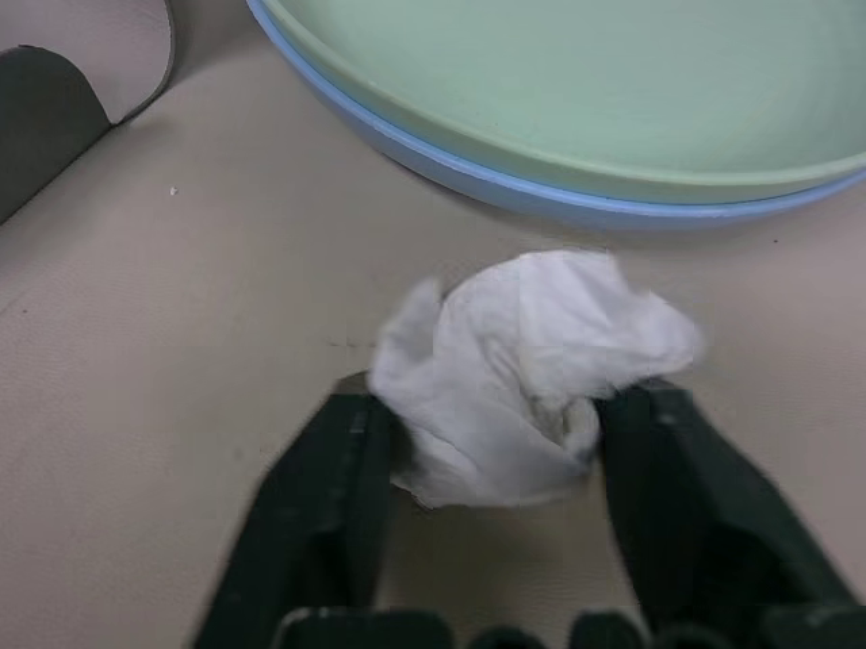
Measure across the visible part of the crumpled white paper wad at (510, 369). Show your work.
Real size ~ 5.3 cm
Edge pixels: (399, 486), (615, 260)
Size in the image = sqrt((615 - 399)**2 + (486 - 260)**2) = 313 px
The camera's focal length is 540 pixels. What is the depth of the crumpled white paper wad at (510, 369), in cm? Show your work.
Distance = focal length * real size / size in the image = 540 * 5.3 / 313 = 9.1 cm
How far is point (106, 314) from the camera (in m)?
0.11
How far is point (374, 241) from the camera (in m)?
0.13
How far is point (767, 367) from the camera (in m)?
0.12
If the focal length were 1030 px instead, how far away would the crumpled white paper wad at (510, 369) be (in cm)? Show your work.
Distance = focal length * real size / size in the image = 1030 * 5.3 / 313 = 17.4 cm
